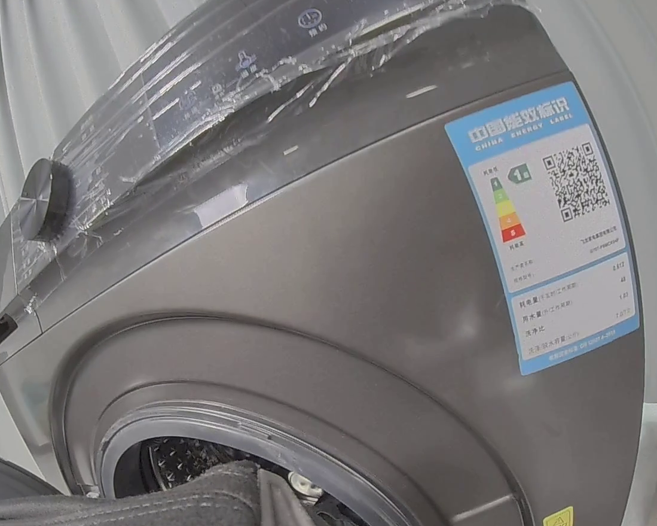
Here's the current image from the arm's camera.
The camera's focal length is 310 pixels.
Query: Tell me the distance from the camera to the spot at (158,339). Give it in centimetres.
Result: About 17.2 centimetres.
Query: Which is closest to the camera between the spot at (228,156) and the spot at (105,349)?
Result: The spot at (228,156).
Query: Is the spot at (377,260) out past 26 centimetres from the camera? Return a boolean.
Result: False
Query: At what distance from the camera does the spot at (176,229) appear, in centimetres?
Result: About 14.9 centimetres.
